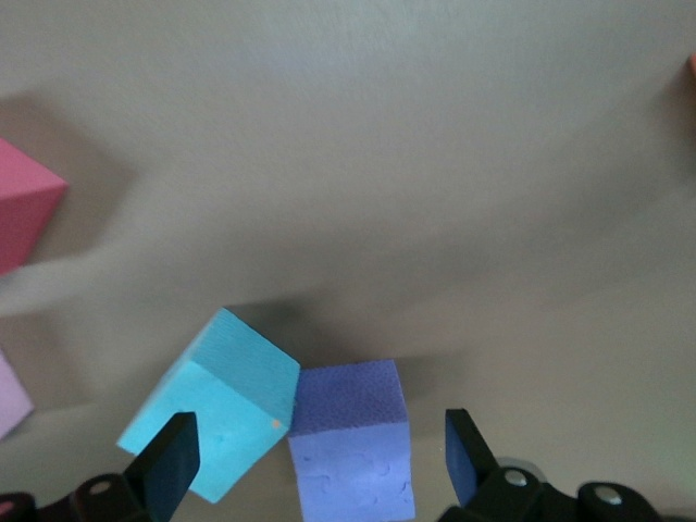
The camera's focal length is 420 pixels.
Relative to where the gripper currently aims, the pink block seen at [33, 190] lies 13.8 cm left and 8.9 cm up.
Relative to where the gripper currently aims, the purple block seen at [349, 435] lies 1.1 cm right and 2.5 cm down.
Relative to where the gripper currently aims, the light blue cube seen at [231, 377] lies 4.4 cm left and 0.3 cm up.
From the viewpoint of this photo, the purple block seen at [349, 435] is 19.7 cm away.
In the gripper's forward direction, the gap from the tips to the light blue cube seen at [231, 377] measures 3.1 cm.
